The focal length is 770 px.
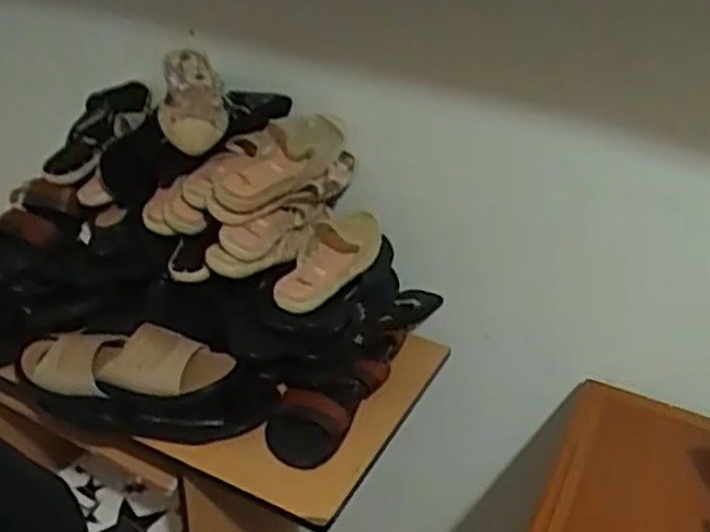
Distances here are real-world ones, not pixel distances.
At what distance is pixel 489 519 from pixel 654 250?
2.287 ft

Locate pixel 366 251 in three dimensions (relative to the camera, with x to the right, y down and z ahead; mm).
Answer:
(16, -20, 1037)

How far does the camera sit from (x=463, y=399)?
136.3cm

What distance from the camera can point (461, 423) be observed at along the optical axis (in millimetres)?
1400

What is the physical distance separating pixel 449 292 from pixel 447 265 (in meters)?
0.05

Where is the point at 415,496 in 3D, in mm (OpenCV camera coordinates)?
(122, 463, 1540)

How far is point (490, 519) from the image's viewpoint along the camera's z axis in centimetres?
148.2

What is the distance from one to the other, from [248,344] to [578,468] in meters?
0.46

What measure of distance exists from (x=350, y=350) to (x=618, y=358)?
43.9 centimetres

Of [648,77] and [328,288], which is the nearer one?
[648,77]

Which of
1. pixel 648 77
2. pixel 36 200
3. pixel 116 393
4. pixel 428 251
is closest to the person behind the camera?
pixel 648 77

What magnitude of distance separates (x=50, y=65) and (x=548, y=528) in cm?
92.0

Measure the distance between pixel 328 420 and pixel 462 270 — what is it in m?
0.34

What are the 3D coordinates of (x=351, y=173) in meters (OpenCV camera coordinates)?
(-0.004, -0.132, 1.097)

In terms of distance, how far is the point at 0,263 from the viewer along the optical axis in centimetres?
117.1

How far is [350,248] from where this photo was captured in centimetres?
104.7

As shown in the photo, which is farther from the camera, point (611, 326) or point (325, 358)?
point (611, 326)

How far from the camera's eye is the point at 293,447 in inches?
39.84

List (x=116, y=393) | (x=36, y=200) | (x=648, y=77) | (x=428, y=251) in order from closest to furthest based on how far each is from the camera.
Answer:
1. (x=648, y=77)
2. (x=116, y=393)
3. (x=36, y=200)
4. (x=428, y=251)

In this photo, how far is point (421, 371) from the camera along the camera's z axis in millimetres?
1242

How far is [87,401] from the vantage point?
986 mm

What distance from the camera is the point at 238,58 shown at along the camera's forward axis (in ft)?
3.76

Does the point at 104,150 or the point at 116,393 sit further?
the point at 104,150
